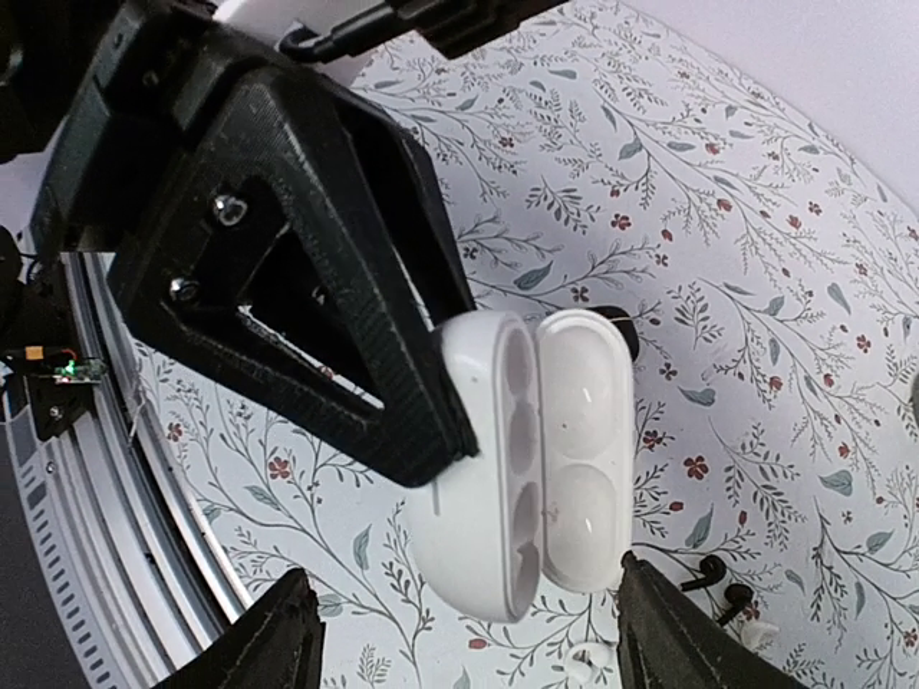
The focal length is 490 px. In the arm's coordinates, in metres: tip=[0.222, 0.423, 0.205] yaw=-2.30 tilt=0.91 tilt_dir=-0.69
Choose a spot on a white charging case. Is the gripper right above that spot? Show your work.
White charging case: at (540, 503)
Spot straight below the gripper: (468, 592)
Gap right in the image ≈ 0.015 m
Gap up in the image ≈ 0.018 m
Image right, in the arm's axes = (cos(yaw), sin(yaw)) = (cos(-2.30), sin(-2.30)) = (-0.666, -0.746)
Image up, in the arm's axes = (-sin(yaw), cos(yaw)) = (0.746, -0.666)
Move = gap right × image right + gap up × image up = 0.015 × (-0.666, -0.746) + 0.018 × (0.746, -0.666) = (0.003, -0.023) m
New position = tip + move = (0.222, 0.423) + (0.003, -0.023) = (0.225, 0.400) m
Length of the move = √(0.003² + (-0.023)²) = 0.023 m
Lined up (within 0.02 m)? 0.023 ≥ 0.02, so no
